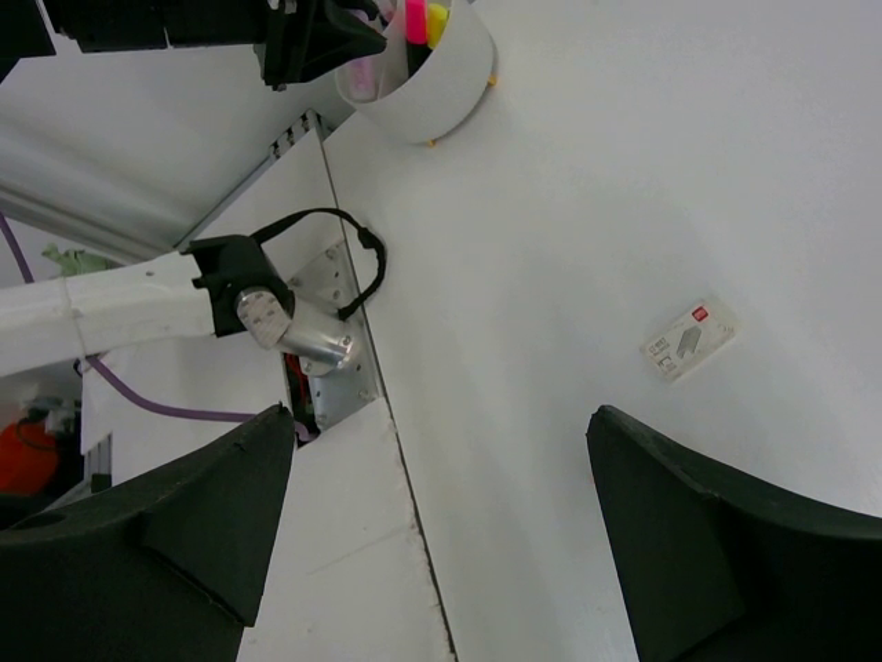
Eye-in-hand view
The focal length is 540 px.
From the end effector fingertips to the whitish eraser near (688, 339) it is 27 cm.
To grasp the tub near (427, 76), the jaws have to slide left.
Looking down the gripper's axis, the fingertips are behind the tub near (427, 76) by 42 cm.
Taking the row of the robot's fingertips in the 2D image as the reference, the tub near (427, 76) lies above it.
